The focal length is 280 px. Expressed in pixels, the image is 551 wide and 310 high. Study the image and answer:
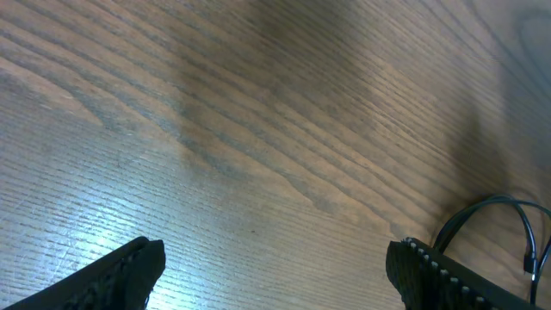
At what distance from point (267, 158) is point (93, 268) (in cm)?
15.0

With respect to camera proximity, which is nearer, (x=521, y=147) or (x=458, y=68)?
(x=458, y=68)

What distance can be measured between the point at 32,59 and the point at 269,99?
0.483 ft

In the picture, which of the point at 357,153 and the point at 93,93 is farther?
the point at 357,153

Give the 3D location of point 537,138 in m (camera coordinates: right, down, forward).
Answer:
(0.284, -0.019, 0.302)

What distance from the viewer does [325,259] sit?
0.769ft

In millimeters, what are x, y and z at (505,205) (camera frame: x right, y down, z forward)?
(244, 53, 296)

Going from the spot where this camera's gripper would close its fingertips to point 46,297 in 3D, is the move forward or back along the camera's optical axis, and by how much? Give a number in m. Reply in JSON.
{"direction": "back", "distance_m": 0.038}

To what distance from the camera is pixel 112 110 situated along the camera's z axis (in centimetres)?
17.9

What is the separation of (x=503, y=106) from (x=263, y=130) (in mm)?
254

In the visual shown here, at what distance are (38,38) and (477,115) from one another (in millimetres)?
357

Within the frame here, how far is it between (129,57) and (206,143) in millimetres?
74

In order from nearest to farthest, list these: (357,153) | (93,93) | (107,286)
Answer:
(107,286) < (93,93) < (357,153)

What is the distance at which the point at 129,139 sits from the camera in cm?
18.3

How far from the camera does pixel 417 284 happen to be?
84 mm

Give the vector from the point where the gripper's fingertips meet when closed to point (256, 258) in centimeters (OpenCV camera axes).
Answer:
(-1.5, 4.6, 12.1)

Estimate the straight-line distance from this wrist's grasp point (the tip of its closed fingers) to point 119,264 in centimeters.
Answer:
4.7

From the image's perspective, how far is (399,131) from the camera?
247mm

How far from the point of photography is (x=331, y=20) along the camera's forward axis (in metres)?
0.219

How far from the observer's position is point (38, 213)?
171 mm

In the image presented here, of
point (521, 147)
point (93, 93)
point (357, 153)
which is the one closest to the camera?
point (93, 93)

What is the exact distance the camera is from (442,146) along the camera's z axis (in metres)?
0.263

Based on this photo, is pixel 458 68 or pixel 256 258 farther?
pixel 458 68

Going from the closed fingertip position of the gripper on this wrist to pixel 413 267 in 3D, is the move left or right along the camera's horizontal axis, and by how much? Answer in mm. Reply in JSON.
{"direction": "right", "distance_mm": 43}

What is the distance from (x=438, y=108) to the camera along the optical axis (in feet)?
0.846

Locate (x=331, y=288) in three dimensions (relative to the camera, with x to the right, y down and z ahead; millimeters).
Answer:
(46, 115, 239)

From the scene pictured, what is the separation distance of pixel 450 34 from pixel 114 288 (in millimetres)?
309
